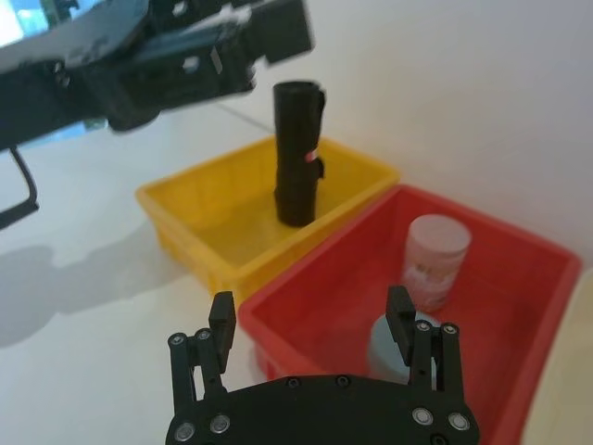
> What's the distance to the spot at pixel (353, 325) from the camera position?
331 millimetres.
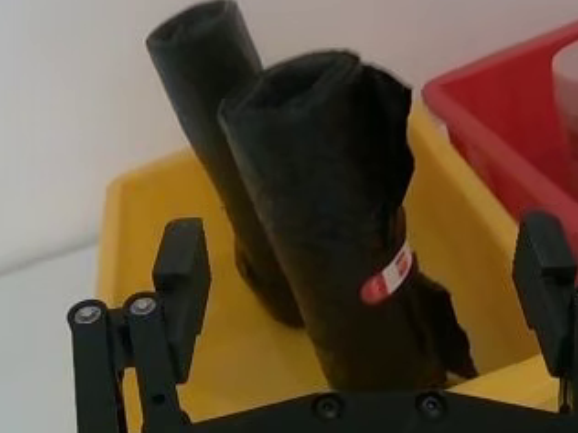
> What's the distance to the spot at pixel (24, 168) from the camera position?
468 millimetres.
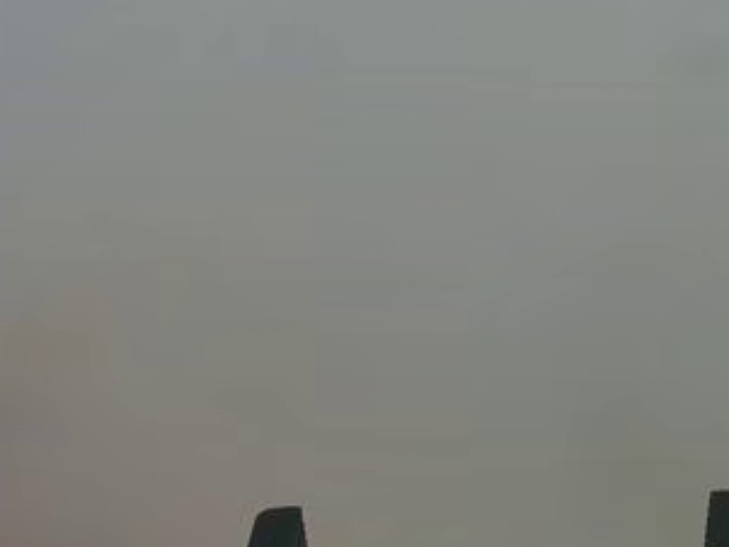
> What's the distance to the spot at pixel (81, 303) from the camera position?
428 millimetres.
